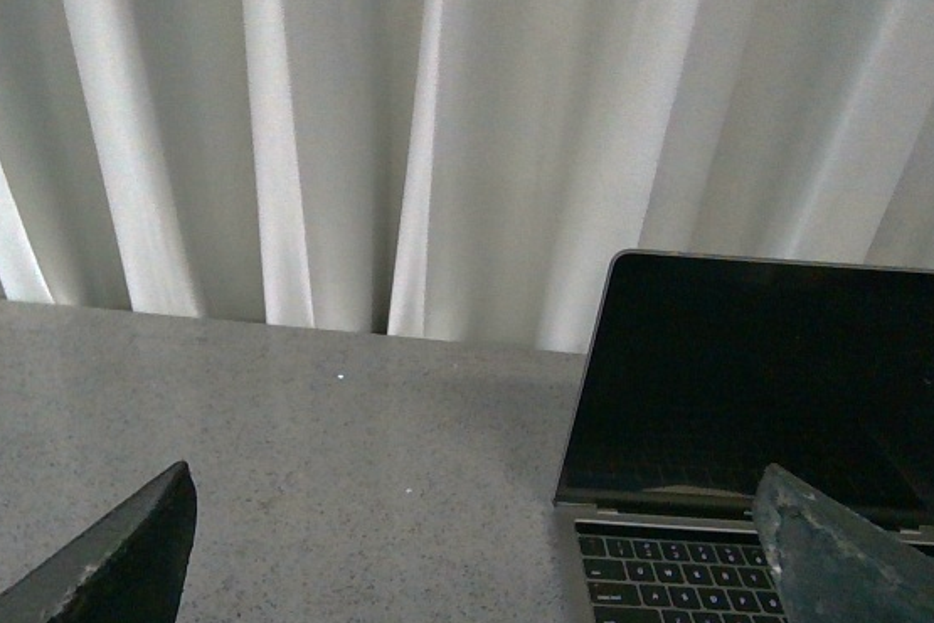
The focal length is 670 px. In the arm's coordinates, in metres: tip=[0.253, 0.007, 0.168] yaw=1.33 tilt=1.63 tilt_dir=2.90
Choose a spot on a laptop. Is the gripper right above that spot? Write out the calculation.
Laptop: pixel (734, 366)
Spot straight below the gripper: below the image
Gap right in the image ≈ 0.199 m
Gap up in the image ≈ 0.281 m
Image right, in the arm's axes = (cos(yaw), sin(yaw)) = (cos(1.33), sin(1.33)) = (0.238, 0.971)
Image up, in the arm's axes = (-sin(yaw), cos(yaw)) = (-0.971, 0.238)
Move = gap right × image right + gap up × image up = 0.199 × (0.238, 0.971) + 0.281 × (-0.971, 0.238) = (-0.225, 0.260) m
Goal = tip + move = (0.253, 0.007) + (-0.225, 0.260) = (0.028, 0.267) m
Distance to move = √((-0.225)² + 0.260²) = 0.344 m
Lined up (within 0.02 m)? 0.344 ≥ 0.02, so no
